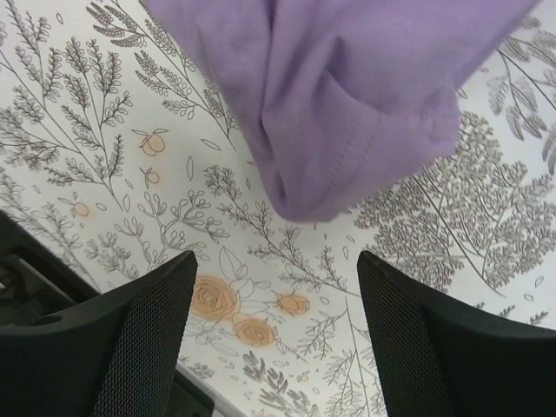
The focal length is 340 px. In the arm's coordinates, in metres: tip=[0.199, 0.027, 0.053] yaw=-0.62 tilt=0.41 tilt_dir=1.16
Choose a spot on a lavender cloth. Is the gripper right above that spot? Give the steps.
Lavender cloth: at (339, 89)
Spot straight below the gripper: (282, 215)
Offset right in the picture ≈ 0.025 m
Offset up in the picture ≈ 0.065 m
Picture right, in the arm's axes = (cos(yaw), sin(yaw)) = (cos(-0.62), sin(-0.62)) = (0.814, -0.581)
Picture up, in the arm's axes = (-sin(yaw), cos(yaw)) = (0.581, 0.814)
Move = offset right × picture right + offset up × picture up = 0.025 × (0.814, -0.581) + 0.065 × (0.581, 0.814) = (0.058, 0.038) m
New position = tip + move = (0.199, 0.027) + (0.058, 0.038) = (0.257, 0.065) m
Length of the move = √(0.058² + 0.038²) = 0.069 m
Lined up (within 0.02 m)? 0.069 ≥ 0.02, so no
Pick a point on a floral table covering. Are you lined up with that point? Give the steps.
Floral table covering: at (128, 171)
Spot straight below the gripper: (282, 215)
Offset right in the picture ≈ -0.087 m
Offset up in the picture ≈ 0.020 m
Picture right, in the arm's axes = (cos(yaw), sin(yaw)) = (cos(-0.62), sin(-0.62)) = (0.814, -0.581)
Picture up, in the arm's axes = (-sin(yaw), cos(yaw)) = (0.581, 0.814)
Move = offset right × picture right + offset up × picture up = -0.087 × (0.814, -0.581) + 0.020 × (0.581, 0.814) = (-0.059, 0.067) m
New position = tip + move = (0.199, 0.027) + (-0.059, 0.067) = (0.140, 0.094) m
Length of the move = √((-0.059)² + 0.067²) = 0.089 m
Lined up (within 0.02 m)? 0.089 ≥ 0.02, so no
